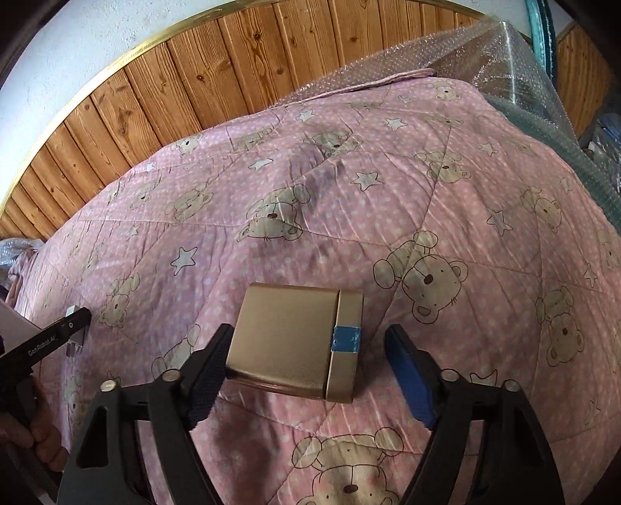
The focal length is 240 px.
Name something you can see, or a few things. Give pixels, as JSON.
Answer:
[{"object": "white wall", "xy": [77, 34]}]

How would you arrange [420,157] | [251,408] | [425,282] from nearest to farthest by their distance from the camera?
[251,408], [425,282], [420,157]

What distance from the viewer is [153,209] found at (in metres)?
0.249

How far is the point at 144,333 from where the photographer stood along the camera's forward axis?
151 millimetres

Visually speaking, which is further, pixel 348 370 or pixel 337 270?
pixel 337 270

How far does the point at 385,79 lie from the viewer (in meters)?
0.320

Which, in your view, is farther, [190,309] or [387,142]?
[387,142]

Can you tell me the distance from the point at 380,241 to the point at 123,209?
1.190ft

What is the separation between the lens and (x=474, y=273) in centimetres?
13.2

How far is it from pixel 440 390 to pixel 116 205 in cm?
45.6

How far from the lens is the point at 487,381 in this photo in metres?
0.094

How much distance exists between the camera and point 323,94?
1.122 ft

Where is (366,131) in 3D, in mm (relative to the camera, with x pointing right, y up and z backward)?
(68, 160, -253)

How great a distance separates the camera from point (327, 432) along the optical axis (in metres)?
0.100

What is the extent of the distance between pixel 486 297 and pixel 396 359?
82 mm

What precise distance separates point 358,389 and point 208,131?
1.364 ft

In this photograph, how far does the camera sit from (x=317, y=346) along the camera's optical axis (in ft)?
0.277

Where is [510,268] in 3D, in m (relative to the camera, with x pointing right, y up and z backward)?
(0.144, -0.004, -0.127)
